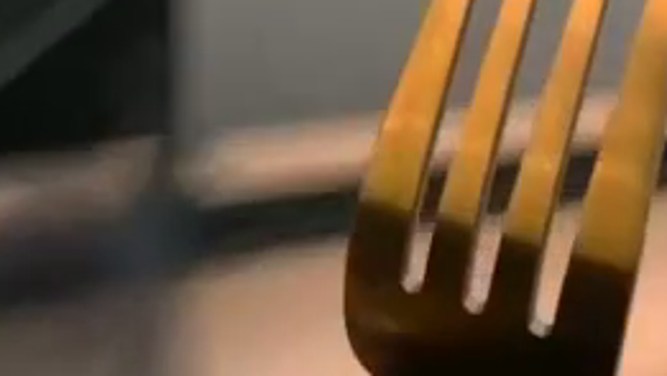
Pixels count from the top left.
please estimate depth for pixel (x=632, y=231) Approximately 7.4 cm.
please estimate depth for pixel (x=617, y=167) Approximately 7.7 cm.
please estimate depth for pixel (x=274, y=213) Approximately 28.9 cm.
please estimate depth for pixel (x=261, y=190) Approximately 29.1 cm.
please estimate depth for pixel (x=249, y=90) Approximately 122.2 cm.
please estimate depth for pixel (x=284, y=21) Approximately 126.9 cm.
